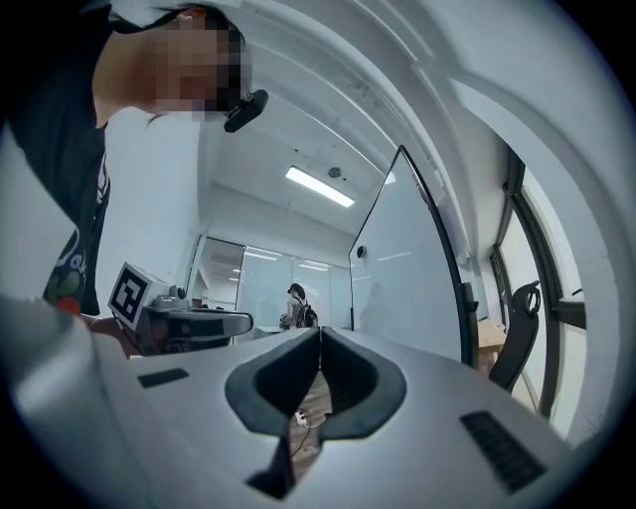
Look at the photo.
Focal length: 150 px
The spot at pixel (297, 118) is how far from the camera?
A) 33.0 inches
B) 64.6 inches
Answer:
B
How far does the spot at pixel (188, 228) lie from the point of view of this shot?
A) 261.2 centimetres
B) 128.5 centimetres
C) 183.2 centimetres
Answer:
C
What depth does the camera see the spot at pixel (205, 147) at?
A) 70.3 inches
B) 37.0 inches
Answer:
A
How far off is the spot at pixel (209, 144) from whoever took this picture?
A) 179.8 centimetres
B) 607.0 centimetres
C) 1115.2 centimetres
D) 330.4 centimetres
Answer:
A
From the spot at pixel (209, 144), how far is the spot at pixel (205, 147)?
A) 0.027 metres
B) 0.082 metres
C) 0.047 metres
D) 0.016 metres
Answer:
B
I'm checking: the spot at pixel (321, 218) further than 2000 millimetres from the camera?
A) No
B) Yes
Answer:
B
